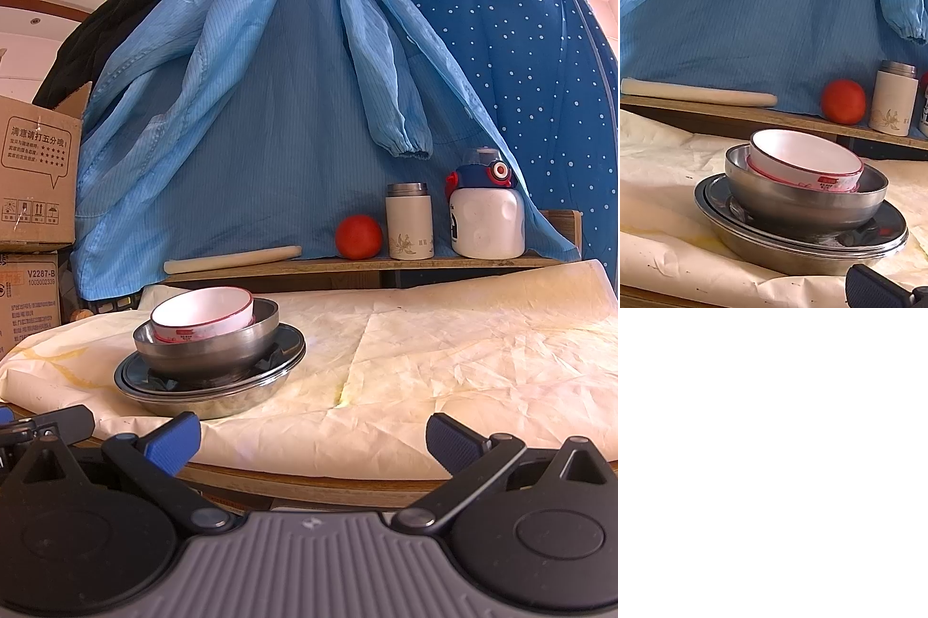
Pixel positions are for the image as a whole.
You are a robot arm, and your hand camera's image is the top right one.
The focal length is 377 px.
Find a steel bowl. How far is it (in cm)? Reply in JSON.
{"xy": [805, 200], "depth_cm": 23.4}
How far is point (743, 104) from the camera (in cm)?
54.8
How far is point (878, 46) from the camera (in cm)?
52.0
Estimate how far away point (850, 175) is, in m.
0.246
